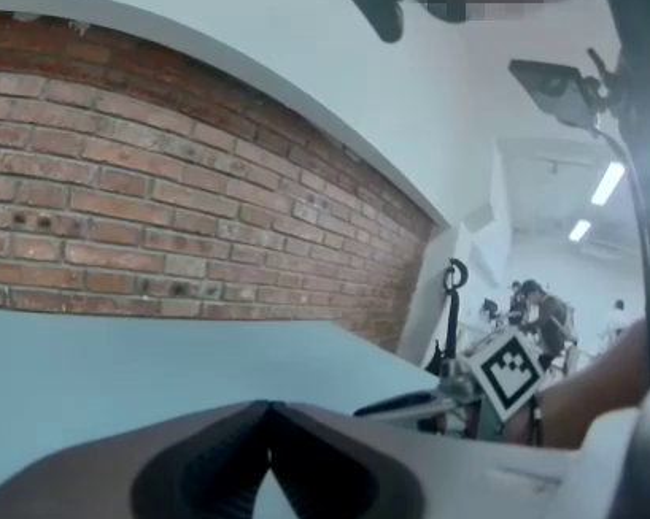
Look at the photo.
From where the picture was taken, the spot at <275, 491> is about 19.0 centimeters away.
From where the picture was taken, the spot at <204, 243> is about 56.8 centimeters away.
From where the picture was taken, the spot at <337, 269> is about 98.2 centimeters away.
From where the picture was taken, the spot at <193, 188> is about 52.5 centimeters away.
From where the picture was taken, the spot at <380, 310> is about 132.2 centimeters away.
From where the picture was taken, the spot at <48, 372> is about 18.3 centimeters away.
